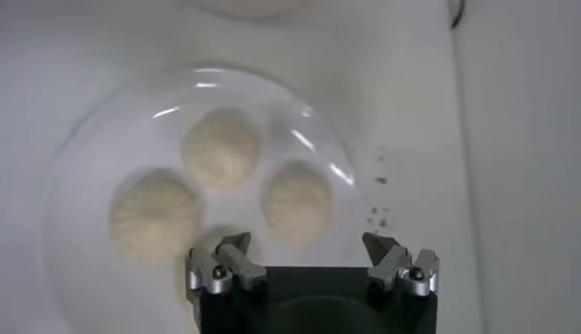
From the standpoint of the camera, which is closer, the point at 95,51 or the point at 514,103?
the point at 95,51

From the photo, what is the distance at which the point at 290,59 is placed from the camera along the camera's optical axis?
387mm

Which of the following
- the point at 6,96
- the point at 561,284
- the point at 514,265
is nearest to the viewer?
the point at 6,96

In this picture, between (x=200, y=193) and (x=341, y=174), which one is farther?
(x=341, y=174)

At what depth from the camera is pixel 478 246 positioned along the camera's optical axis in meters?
0.429

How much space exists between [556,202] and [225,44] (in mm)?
428

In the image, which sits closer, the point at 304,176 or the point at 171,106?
the point at 171,106

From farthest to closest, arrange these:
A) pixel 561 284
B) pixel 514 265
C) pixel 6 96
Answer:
pixel 514 265, pixel 561 284, pixel 6 96

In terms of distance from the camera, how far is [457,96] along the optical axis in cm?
46.4

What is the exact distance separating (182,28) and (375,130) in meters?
0.275

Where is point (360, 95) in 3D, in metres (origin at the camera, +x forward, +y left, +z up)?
(0.410, -0.092, 0.100)

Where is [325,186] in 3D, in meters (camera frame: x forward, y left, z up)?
(0.364, -0.038, -0.022)

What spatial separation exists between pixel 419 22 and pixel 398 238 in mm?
337

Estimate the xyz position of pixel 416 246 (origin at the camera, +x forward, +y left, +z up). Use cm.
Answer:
(39.7, -16.4, -10.5)

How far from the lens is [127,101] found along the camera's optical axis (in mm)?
296

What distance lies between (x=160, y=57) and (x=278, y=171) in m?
0.188

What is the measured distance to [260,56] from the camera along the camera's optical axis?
1.229ft

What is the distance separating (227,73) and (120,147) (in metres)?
0.135

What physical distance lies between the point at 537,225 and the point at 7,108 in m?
0.588

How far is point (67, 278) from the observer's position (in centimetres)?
26.5

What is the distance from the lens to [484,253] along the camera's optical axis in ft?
1.392

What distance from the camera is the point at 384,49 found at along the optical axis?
43.6 centimetres

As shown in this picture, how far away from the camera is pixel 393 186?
0.402 metres
